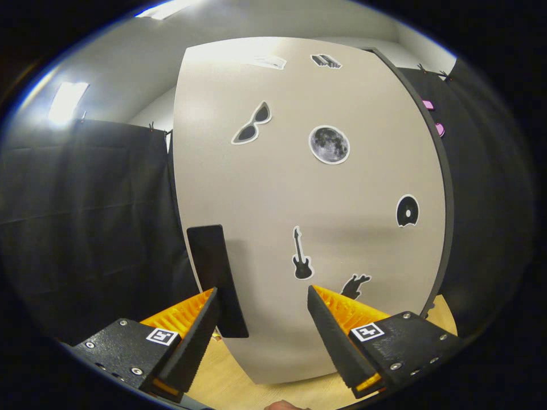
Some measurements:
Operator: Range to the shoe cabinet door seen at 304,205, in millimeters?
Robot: 178
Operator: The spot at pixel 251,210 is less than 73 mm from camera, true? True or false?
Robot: false
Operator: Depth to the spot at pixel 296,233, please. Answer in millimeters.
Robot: 179
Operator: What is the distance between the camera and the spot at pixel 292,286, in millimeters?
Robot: 178
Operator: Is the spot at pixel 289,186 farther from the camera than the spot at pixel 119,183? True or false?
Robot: false
